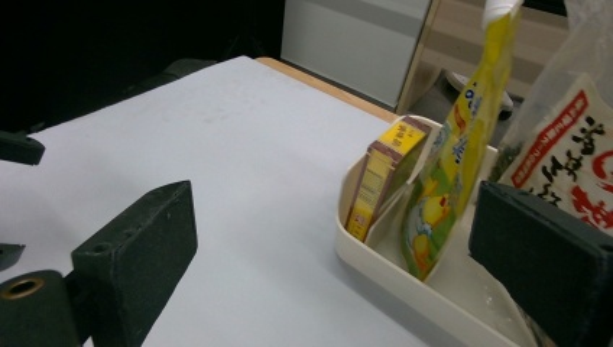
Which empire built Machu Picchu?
The Inca Empire
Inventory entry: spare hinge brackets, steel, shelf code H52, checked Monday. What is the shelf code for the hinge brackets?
The shelf code is H52.
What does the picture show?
A gripper's dark jaws are over a white table, beside a white bin holding a small yellow and brown box, a yellow and green pouch, and a clear bag with red and black print.
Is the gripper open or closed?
It is open.
what depth is the tub near [376, 278] at
Roughly 26.5 cm.
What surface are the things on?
They are on a plain white tabletop.
